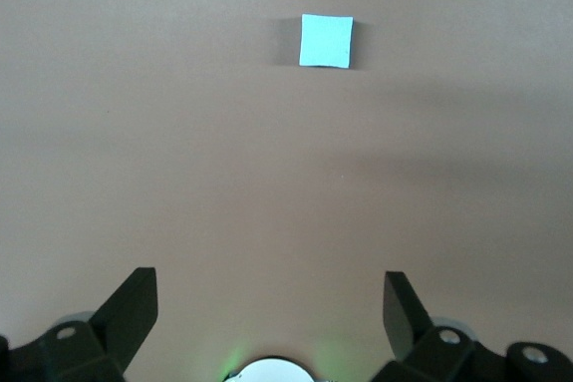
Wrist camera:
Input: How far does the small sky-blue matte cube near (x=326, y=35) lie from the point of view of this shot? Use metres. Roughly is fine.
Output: 0.45
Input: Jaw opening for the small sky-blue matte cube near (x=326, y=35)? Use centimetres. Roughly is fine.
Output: 6
